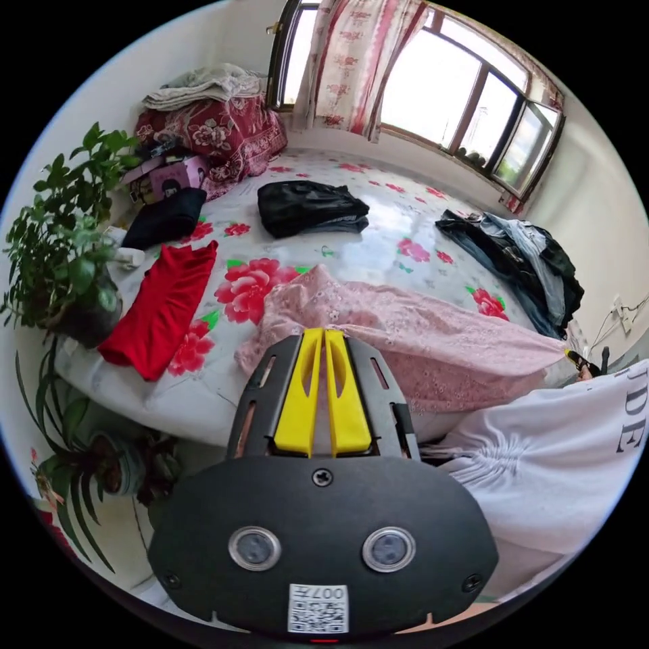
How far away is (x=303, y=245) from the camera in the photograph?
483 mm

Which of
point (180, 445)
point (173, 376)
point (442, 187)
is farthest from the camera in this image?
point (442, 187)

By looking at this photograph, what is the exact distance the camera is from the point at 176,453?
2.325 ft

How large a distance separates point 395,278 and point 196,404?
20.56 inches

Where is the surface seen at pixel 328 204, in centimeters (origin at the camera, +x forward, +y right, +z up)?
(50.2, 0.7, 37.6)

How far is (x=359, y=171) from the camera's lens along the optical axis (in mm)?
1007

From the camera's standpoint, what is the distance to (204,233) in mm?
459

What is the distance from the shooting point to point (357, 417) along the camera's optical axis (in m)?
0.070

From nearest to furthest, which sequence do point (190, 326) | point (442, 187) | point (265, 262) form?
1. point (190, 326)
2. point (265, 262)
3. point (442, 187)

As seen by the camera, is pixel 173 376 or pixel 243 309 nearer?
pixel 173 376

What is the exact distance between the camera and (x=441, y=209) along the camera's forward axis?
91.7 cm

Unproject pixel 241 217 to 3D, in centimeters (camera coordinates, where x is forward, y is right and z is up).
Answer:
(52.0, -27.4, 36.4)

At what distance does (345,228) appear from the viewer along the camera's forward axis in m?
0.547

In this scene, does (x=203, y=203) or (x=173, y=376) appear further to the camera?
(x=203, y=203)

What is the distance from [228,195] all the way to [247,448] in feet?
2.924

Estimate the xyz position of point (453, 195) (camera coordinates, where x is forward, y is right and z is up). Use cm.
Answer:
(132.8, 124.6, 131.4)

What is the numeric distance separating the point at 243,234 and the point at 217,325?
30.2 cm

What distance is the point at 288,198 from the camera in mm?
486

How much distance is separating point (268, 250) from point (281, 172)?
746 millimetres

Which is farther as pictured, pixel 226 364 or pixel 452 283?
pixel 452 283

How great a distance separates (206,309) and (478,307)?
2.441 feet

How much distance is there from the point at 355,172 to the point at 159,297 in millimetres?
1278

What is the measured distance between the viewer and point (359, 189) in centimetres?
80.6
